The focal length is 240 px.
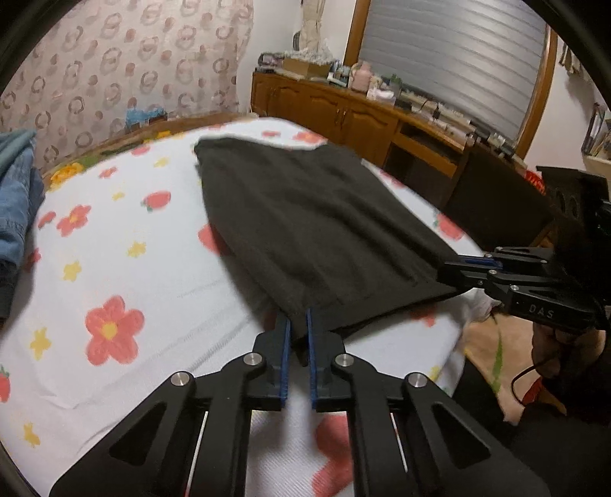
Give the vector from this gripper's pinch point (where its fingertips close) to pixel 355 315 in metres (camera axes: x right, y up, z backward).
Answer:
(0.038, -0.004, -0.023)

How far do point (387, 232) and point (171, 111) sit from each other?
200.2cm

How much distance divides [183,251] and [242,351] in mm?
97

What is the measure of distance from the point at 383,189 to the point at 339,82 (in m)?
1.633

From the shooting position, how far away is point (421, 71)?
1.060 meters

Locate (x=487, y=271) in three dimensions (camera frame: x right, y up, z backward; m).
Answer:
(0.164, -0.012, -0.159)

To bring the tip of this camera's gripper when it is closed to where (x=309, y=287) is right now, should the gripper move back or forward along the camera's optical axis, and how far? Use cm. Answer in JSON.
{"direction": "forward", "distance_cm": 3.1}

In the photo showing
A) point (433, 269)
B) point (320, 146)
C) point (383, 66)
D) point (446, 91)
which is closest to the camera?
point (433, 269)

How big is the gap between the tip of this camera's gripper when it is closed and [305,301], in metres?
0.023

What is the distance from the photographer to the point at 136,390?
0.100 m

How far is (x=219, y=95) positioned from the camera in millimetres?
1578

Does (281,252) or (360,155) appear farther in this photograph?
(360,155)

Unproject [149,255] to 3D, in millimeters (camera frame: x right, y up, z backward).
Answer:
(-123, 2, -167)

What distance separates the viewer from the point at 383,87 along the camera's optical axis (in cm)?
125.0

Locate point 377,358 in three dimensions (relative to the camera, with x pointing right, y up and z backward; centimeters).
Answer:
(5.3, -6.8, -14.4)

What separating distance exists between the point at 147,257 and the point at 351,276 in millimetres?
164

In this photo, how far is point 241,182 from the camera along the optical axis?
22.3 centimetres

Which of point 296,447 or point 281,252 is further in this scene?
point 281,252

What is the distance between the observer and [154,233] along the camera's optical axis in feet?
0.604

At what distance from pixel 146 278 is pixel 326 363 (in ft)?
0.489

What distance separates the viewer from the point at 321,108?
1.358 meters

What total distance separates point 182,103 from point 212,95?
0.264 meters

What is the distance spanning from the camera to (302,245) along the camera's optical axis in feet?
0.594

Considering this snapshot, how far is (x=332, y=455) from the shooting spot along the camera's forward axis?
0.096 m

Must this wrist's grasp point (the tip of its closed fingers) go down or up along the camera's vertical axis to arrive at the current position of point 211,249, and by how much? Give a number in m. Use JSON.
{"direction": "up", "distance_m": 0.042}

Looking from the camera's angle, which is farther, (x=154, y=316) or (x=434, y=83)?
(x=434, y=83)

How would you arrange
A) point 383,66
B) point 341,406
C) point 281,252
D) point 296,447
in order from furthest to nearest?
point 383,66
point 281,252
point 296,447
point 341,406
